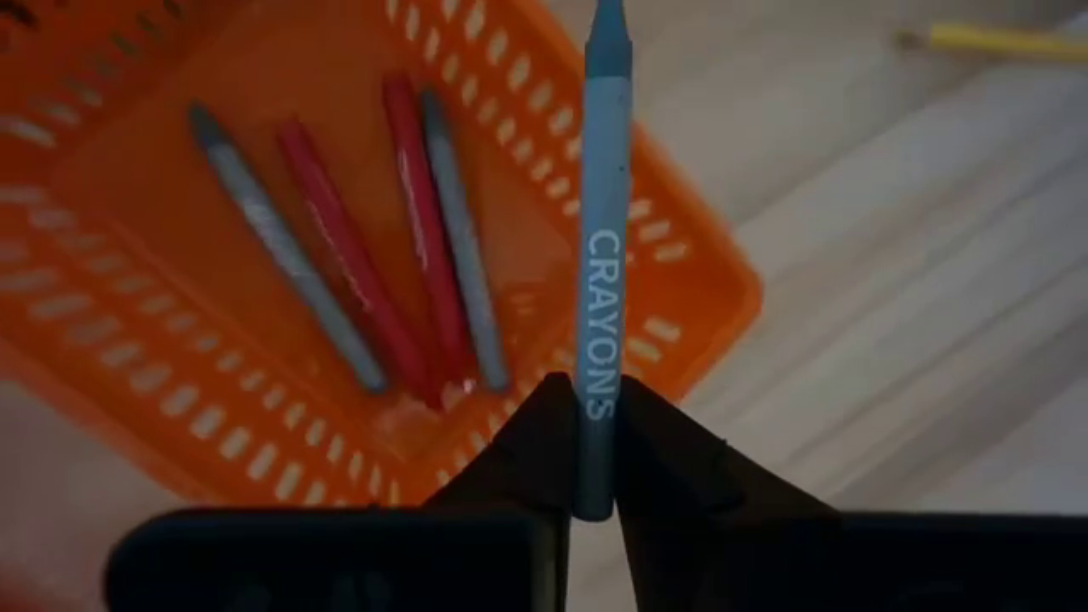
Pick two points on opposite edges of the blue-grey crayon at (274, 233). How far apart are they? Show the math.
True size ≈ 8.8 cm
Opposite edges: (188, 107), (382, 390)
Apparent size = sqrt((382 - 188)^2 + (390 - 107)^2) = 343 px
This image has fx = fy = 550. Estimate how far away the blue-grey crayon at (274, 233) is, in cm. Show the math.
Depth = focal length * true size / apparent size = 550 * 8.8 / 343 = 14.1 cm
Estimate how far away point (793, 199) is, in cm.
19.4
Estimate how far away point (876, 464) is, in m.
0.219
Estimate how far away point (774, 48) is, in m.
0.185
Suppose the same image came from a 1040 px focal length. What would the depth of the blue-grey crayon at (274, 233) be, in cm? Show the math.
Depth = focal length * true size / apparent size = 1040 * 8.8 / 343 = 26.7 cm
